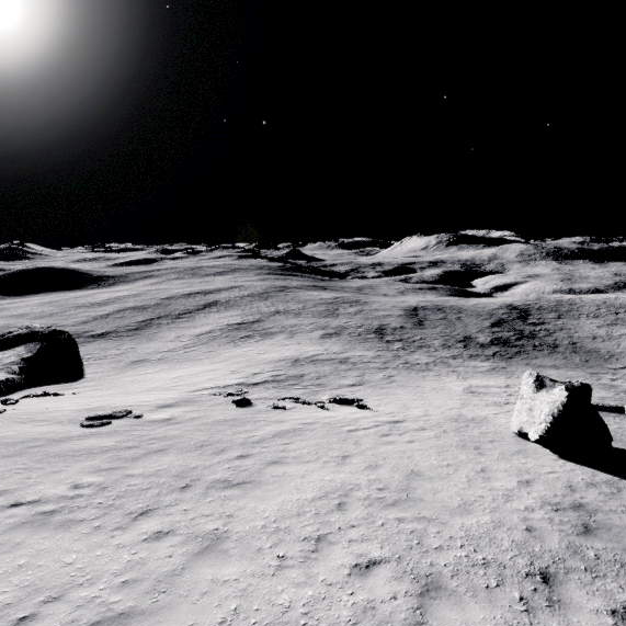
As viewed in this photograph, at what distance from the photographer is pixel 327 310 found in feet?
215

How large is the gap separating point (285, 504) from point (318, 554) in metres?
1.81

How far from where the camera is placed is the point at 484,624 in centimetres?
549

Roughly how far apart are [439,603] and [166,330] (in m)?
60.4

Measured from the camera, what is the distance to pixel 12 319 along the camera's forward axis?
74.2m

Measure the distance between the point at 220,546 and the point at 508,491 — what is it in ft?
23.8

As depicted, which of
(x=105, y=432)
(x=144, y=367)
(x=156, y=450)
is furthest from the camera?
(x=144, y=367)

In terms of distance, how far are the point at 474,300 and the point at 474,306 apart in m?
8.02

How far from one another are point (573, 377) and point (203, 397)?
1347 inches

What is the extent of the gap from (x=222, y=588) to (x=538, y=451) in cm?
1102

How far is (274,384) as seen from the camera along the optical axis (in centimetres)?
2606

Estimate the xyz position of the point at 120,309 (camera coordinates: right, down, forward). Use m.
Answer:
(-42.83, -0.62, 78.33)

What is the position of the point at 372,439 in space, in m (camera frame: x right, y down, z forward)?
(2.19, 4.67, 13.14)

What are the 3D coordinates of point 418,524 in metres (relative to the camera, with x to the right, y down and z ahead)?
(2.32, 4.67, 7.90)

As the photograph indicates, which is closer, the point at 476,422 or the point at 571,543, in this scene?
the point at 571,543

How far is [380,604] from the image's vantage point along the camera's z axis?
5.81 metres

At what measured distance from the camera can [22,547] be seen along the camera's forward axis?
6.99 m

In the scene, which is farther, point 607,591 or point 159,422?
point 159,422

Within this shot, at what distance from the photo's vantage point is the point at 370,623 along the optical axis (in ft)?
18.0

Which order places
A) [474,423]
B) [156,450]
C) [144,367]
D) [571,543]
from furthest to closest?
1. [144,367]
2. [474,423]
3. [156,450]
4. [571,543]

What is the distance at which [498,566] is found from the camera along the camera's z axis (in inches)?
263

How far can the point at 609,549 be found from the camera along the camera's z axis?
285 inches

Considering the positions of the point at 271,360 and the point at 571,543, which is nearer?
the point at 571,543
